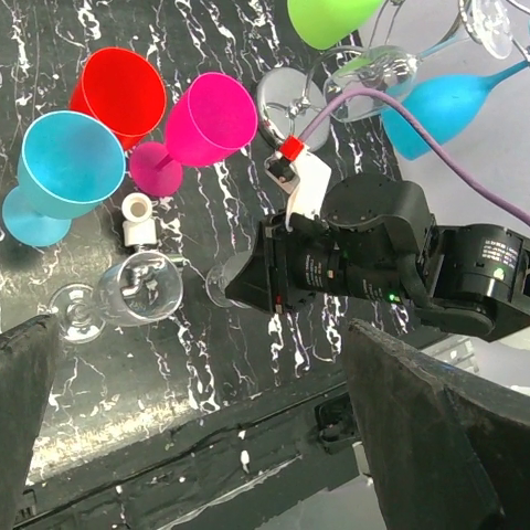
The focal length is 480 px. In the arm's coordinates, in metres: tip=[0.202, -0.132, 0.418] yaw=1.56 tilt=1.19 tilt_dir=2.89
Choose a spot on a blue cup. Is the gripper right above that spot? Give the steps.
Blue cup: pixel (72, 159)
Spot straight below the gripper: (2, 368)
Gap right in the image ≈ 0.028 m
Gap up in the image ≈ 0.190 m
Image right, in the arm's axes = (cos(yaw), sin(yaw)) = (cos(1.56), sin(1.56)) = (0.011, 1.000)
Image up, in the arm's axes = (-sin(yaw), cos(yaw)) = (-1.000, 0.011)
Move = gap right × image right + gap up × image up = 0.028 × (0.011, 1.000) + 0.190 × (-1.000, 0.011) = (-0.190, 0.030) m
Target = tip + move = (0.202, -0.132) + (-0.190, 0.030) = (0.012, -0.102) m
Distance to move = √((-0.190)² + 0.030²) = 0.192 m
Lined up (within 0.02 m)? 0.192 ≥ 0.02, so no
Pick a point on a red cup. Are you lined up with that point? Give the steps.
Red cup: pixel (118, 94)
Spot straight below the gripper: (2, 368)
Gap right in the image ≈ 0.066 m
Gap up in the image ≈ 0.266 m
Image right, in the arm's axes = (cos(yaw), sin(yaw)) = (cos(1.56), sin(1.56)) = (0.011, 1.000)
Image up, in the arm's axes = (-sin(yaw), cos(yaw)) = (-1.000, 0.011)
Move = gap right × image right + gap up × image up = 0.066 × (0.011, 1.000) + 0.266 × (-1.000, 0.011) = (-0.265, 0.069) m
Target = tip + move = (0.202, -0.132) + (-0.265, 0.069) = (-0.063, -0.063) m
Distance to move = √((-0.265)² + 0.069²) = 0.274 m
Lined up (within 0.02 m)? 0.274 ≥ 0.02, so no
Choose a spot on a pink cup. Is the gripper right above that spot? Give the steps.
Pink cup: pixel (212, 118)
Spot straight below the gripper: (2, 368)
Gap right in the image ≈ 0.176 m
Gap up in the image ≈ 0.272 m
Image right, in the arm's axes = (cos(yaw), sin(yaw)) = (cos(1.56), sin(1.56)) = (0.011, 1.000)
Image up, in the arm's axes = (-sin(yaw), cos(yaw)) = (-1.000, 0.011)
Move = gap right × image right + gap up × image up = 0.176 × (0.011, 1.000) + 0.272 × (-1.000, 0.011) = (-0.270, 0.179) m
Target = tip + move = (0.202, -0.132) + (-0.270, 0.179) = (-0.068, 0.047) m
Distance to move = √((-0.270)² + 0.179²) = 0.324 m
Lined up (within 0.02 m)? 0.324 ≥ 0.02, so no
